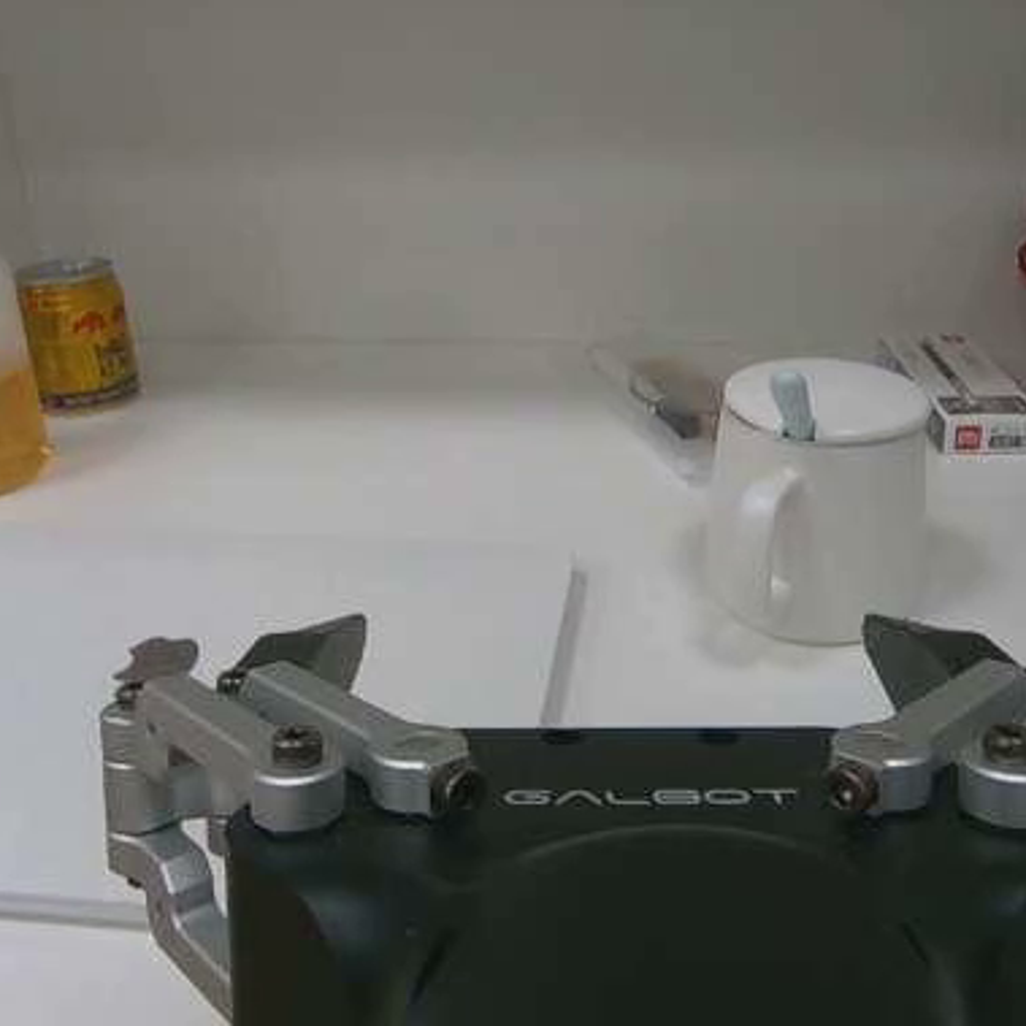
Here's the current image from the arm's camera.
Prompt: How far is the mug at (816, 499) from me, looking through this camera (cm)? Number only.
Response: 41.7

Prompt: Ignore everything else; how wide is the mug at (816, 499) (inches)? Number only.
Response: 3.6

